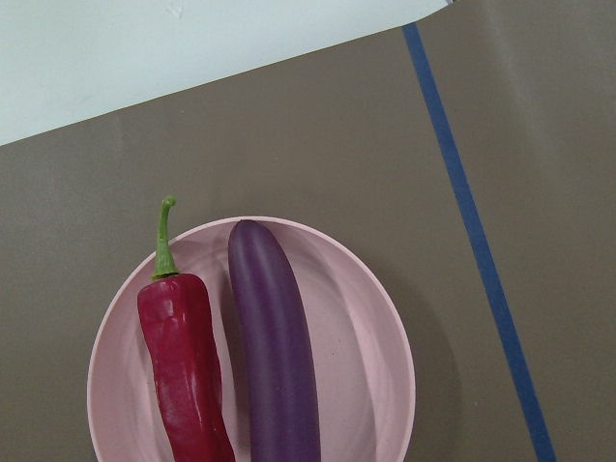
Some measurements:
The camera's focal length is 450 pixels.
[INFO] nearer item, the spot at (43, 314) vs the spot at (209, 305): the spot at (209, 305)
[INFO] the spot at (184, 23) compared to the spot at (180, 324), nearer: the spot at (180, 324)
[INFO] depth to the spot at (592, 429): 25.3 cm
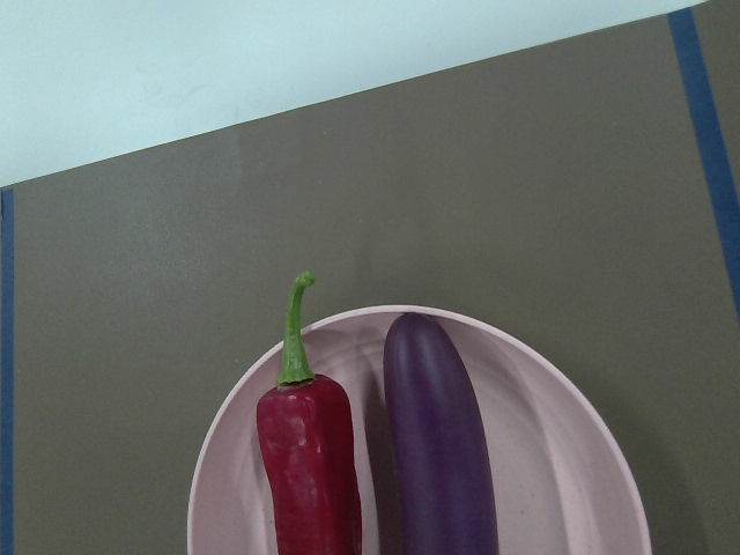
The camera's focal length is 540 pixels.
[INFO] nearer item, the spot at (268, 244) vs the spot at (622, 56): the spot at (622, 56)
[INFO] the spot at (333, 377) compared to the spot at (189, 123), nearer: the spot at (333, 377)
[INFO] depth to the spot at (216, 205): 31.0 cm
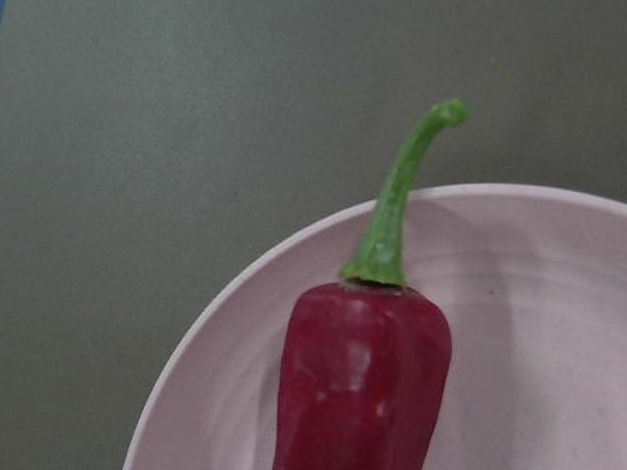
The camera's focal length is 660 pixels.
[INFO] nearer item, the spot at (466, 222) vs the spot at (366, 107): the spot at (466, 222)
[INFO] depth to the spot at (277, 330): 20.0 cm
